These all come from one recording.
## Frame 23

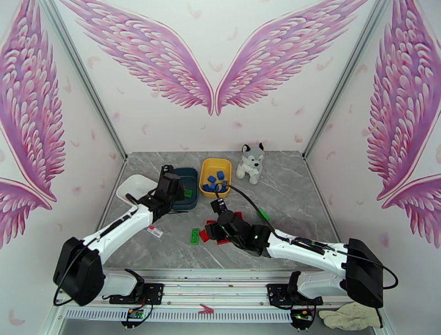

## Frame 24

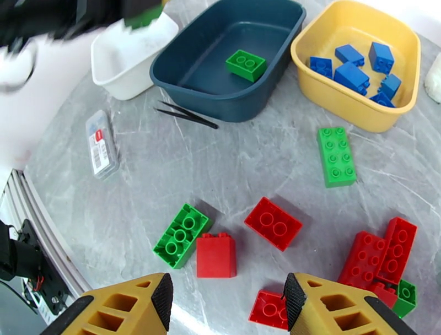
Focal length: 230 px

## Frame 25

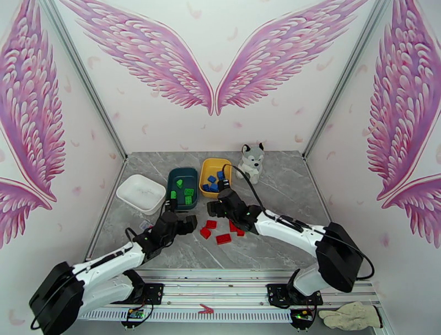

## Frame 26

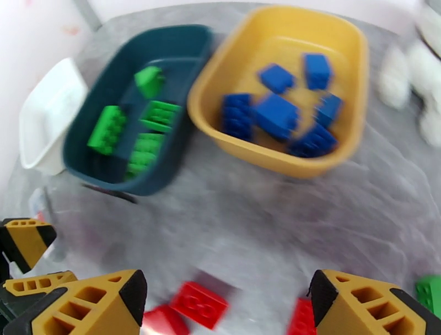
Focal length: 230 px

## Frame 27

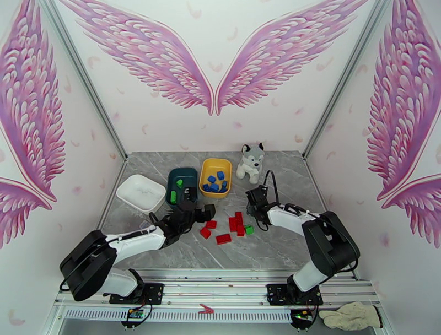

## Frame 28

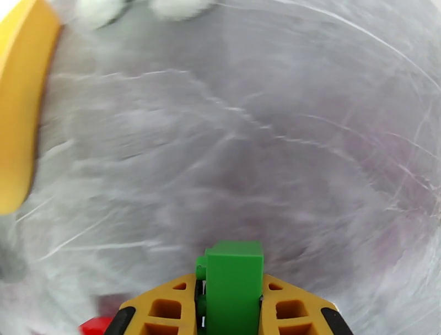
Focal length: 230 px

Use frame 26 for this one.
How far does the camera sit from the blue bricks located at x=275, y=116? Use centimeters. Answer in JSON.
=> {"value_cm": 22.9}
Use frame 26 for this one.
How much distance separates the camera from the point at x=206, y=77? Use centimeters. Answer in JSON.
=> {"value_cm": 22.9}
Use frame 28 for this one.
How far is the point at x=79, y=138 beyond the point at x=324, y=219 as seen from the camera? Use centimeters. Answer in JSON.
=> {"value_cm": 2.2}
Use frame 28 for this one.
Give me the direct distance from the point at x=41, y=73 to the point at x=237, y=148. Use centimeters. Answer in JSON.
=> {"value_cm": 18.8}
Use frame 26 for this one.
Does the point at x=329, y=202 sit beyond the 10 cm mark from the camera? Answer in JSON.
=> {"value": true}
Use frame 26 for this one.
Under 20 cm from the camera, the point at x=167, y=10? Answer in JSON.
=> {"value": false}
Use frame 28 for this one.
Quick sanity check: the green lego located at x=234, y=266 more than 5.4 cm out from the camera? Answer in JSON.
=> {"value": true}
